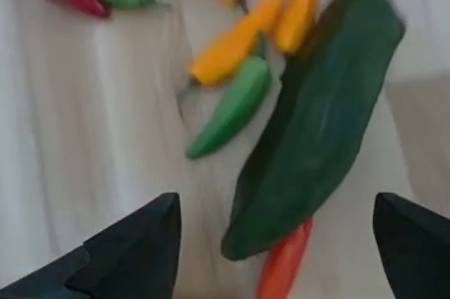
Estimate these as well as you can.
Right now, the green pepper seen at (319,119) is 0.063 m from the gripper tips.
